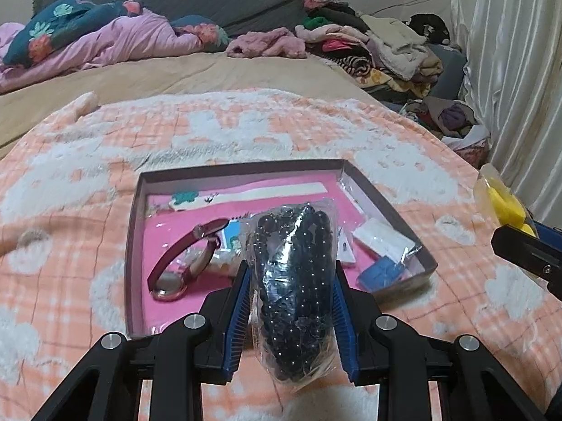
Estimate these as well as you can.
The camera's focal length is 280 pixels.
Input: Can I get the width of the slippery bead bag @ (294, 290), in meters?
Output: About 0.030 meters, judging by the image.
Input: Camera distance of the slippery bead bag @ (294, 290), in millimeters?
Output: Depth: 93 millimeters.
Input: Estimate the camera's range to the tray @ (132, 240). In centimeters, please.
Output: About 24.9 centimeters.
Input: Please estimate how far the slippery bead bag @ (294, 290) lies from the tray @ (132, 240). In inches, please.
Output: ~8.8 inches
